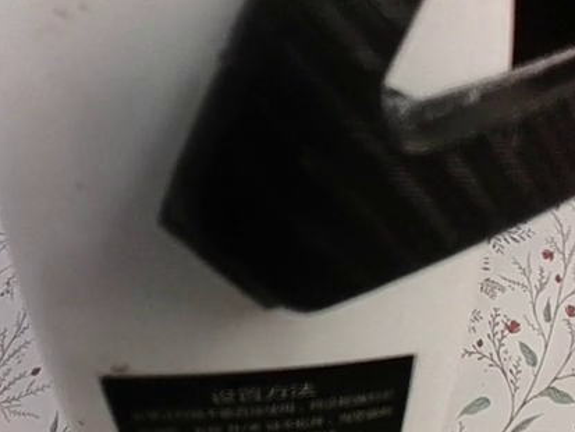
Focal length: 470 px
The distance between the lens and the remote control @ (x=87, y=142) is 40 mm.
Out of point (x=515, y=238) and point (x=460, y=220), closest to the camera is point (x=460, y=220).
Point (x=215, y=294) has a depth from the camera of 46 mm.
